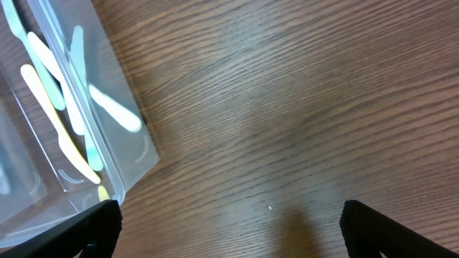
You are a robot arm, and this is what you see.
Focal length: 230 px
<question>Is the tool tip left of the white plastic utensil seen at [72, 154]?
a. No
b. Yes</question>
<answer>a</answer>
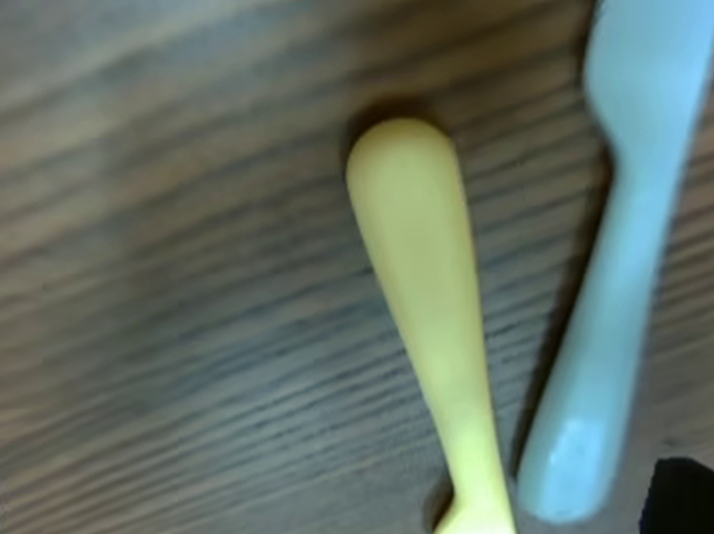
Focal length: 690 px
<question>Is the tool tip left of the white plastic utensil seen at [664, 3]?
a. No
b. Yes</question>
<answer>b</answer>
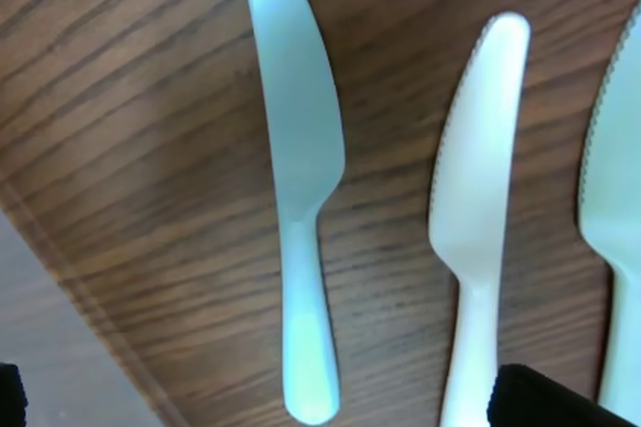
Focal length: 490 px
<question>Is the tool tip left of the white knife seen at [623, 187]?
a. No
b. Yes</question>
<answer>b</answer>
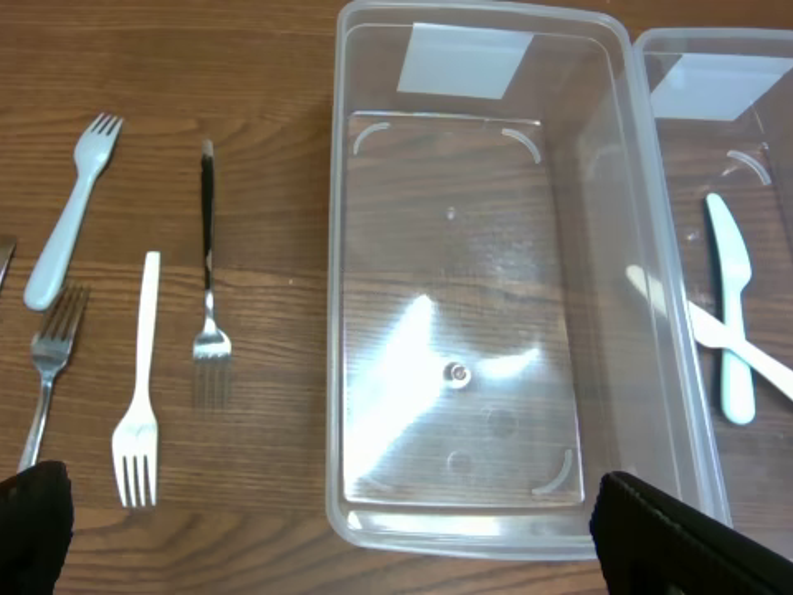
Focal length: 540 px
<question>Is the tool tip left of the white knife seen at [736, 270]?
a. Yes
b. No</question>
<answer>a</answer>
